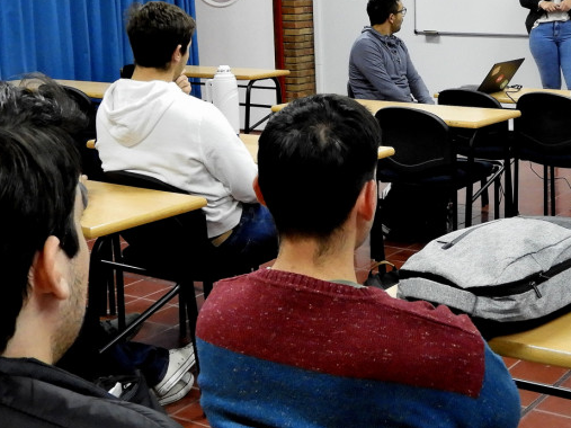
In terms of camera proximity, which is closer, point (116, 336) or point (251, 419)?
point (251, 419)

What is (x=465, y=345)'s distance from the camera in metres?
1.41

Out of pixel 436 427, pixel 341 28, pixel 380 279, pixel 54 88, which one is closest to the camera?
pixel 436 427

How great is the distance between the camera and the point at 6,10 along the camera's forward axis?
7.05 m

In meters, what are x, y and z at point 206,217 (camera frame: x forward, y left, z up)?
(3.45, 0.27, -0.01)

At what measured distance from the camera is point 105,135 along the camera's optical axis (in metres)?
3.64

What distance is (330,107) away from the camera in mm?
1750

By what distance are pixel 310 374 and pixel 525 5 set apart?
263 inches

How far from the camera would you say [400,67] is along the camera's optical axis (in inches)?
236

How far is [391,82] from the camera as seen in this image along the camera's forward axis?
19.1ft

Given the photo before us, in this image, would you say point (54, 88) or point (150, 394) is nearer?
point (150, 394)

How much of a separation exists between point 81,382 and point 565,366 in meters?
1.25

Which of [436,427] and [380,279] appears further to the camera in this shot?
[380,279]

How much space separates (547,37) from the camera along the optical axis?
7.56 meters

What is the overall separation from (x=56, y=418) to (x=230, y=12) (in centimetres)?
871

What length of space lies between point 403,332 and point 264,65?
8.08 metres

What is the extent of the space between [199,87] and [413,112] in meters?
4.09

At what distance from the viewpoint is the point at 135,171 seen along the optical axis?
3.51m

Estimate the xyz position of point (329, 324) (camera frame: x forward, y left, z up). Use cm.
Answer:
(143, -6, -16)

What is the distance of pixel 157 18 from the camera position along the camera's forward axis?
11.2 ft

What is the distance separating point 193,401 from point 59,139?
8.58ft

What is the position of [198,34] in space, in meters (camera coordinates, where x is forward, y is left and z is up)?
(9.38, 0.82, 1.71)

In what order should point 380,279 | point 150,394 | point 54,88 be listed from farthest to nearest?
point 54,88, point 380,279, point 150,394
